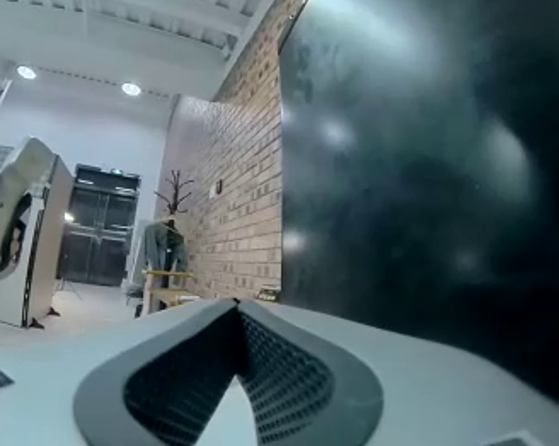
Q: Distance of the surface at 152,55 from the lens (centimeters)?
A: 172.8 centimeters from the camera.
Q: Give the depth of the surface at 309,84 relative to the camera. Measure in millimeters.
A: Looks like 254 millimeters.
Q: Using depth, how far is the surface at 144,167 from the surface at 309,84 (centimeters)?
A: ~529.0 centimeters
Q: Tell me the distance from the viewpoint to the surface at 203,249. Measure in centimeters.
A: Approximately 188.7 centimeters.
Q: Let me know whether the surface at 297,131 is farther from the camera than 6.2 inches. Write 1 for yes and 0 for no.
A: 1
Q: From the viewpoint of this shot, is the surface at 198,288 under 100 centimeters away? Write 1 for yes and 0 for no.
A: 0
